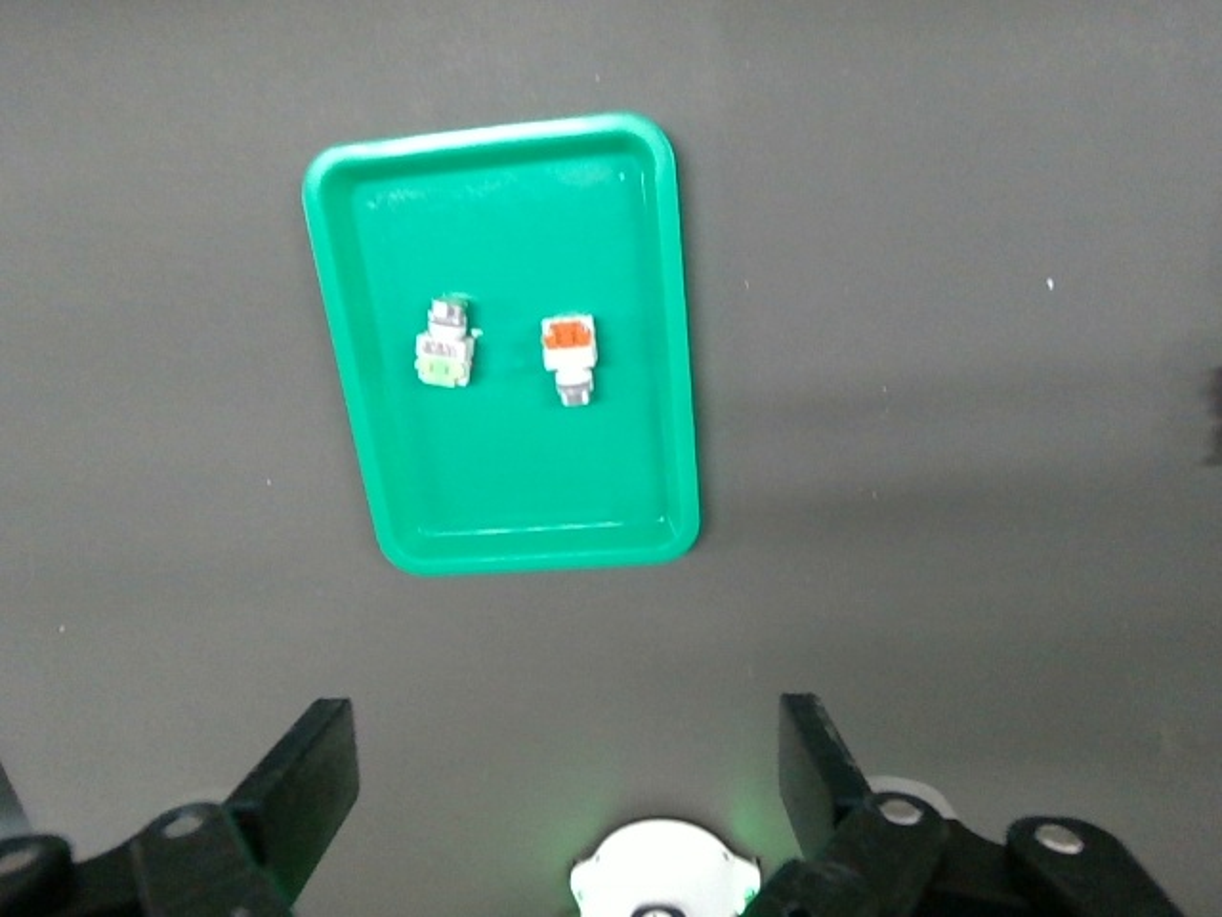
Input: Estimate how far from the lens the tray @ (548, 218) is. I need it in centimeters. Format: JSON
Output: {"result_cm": 54.0}
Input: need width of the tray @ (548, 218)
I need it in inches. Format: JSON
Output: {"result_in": 10.4}
